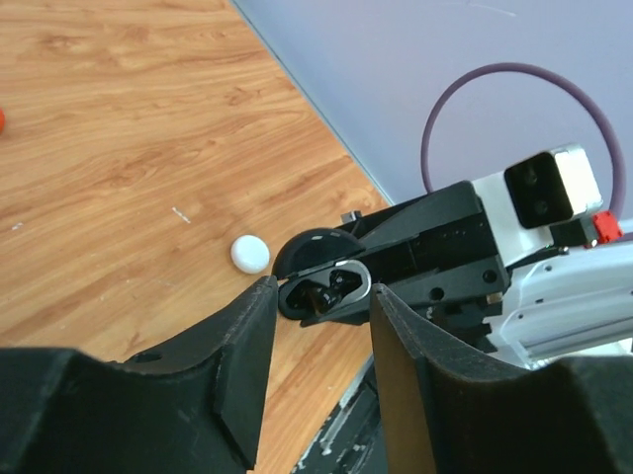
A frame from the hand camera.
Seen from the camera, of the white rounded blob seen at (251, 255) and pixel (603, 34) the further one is pixel (603, 34).
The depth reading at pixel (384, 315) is 4.6 inches.
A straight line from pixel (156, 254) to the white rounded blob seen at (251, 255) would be 4.2 inches long.
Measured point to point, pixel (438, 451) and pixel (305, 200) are 21.6 inches apart.
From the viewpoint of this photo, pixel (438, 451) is 2.6 inches away.
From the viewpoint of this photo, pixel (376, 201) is 28.4 inches away.
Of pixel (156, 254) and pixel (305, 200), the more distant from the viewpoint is pixel (305, 200).
